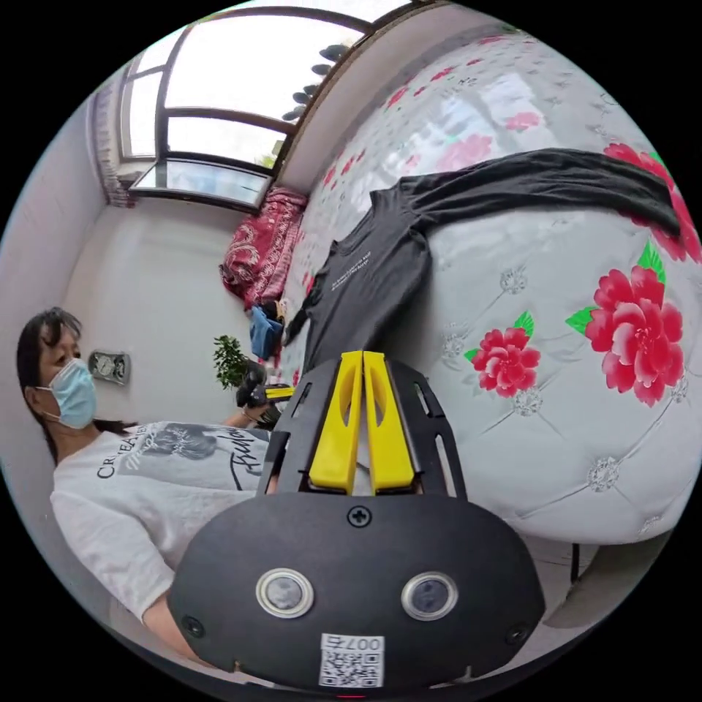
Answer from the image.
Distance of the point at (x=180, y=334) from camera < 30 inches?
nope
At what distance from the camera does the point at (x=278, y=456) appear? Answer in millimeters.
roughly 66 millimeters
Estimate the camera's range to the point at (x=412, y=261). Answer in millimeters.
roughly 323 millimeters
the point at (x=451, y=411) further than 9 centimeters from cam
yep
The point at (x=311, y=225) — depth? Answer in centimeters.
roughly 114.1 centimeters
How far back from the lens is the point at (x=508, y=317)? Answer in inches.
roughly 7.2 inches
